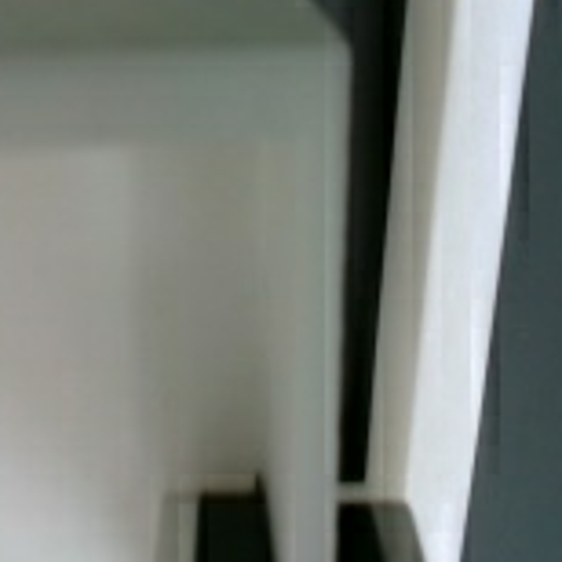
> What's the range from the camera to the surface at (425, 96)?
6.3 in.
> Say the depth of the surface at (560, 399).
8.4 in.
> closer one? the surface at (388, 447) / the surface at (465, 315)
The surface at (465, 315).
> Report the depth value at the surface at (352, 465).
8.1 in.
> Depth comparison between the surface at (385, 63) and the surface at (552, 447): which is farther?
The surface at (552, 447).
